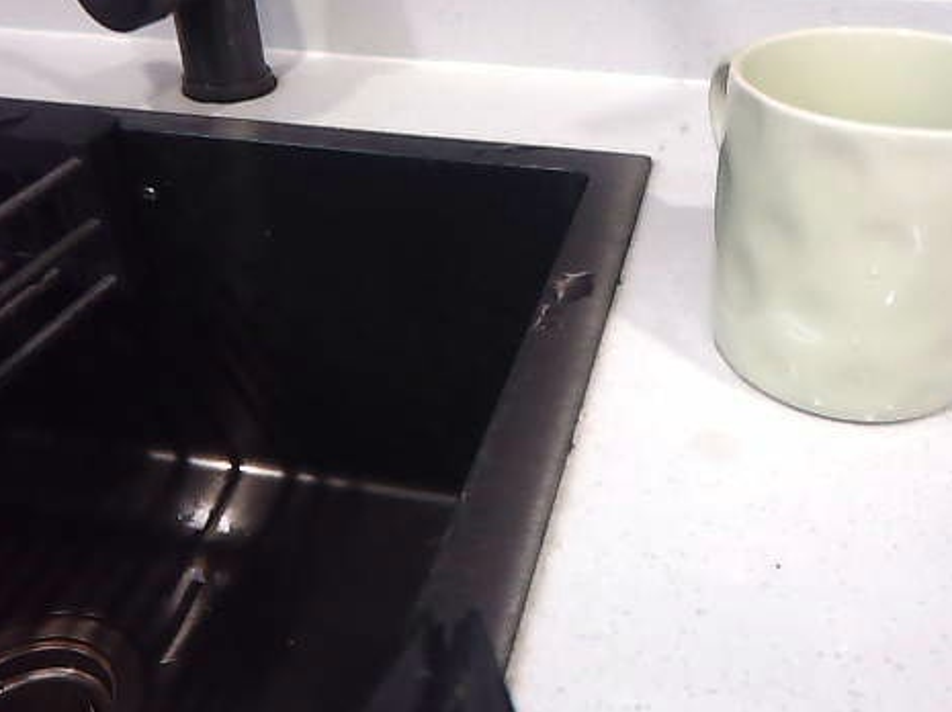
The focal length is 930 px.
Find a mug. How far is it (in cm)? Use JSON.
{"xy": [889, 156], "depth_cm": 22.4}
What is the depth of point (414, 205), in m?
0.434
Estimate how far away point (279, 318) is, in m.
0.483
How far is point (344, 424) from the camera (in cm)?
51.0
